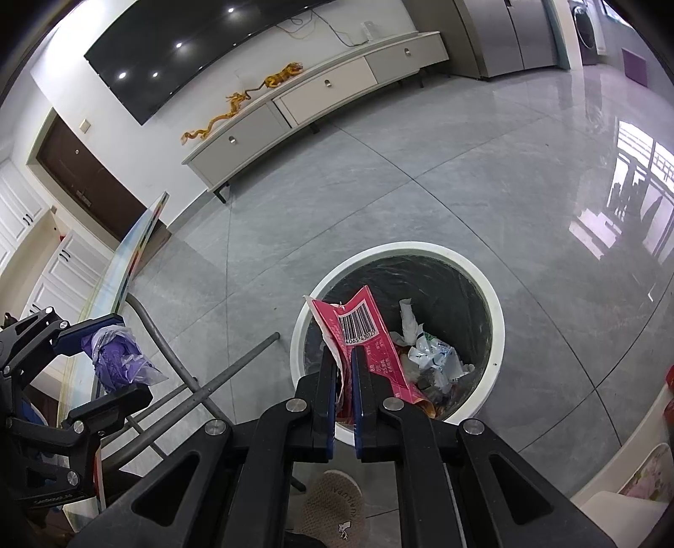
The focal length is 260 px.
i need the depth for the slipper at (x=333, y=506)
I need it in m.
about 0.34 m

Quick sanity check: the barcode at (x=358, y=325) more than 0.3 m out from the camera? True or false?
false

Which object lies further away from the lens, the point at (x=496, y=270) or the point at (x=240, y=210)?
the point at (x=240, y=210)

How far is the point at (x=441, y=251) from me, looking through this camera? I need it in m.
about 0.29 m

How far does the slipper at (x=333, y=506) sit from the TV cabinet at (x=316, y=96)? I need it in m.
about 1.71 m

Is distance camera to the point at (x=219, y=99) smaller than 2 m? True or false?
true

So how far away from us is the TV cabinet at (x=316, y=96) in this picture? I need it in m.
about 1.19 m

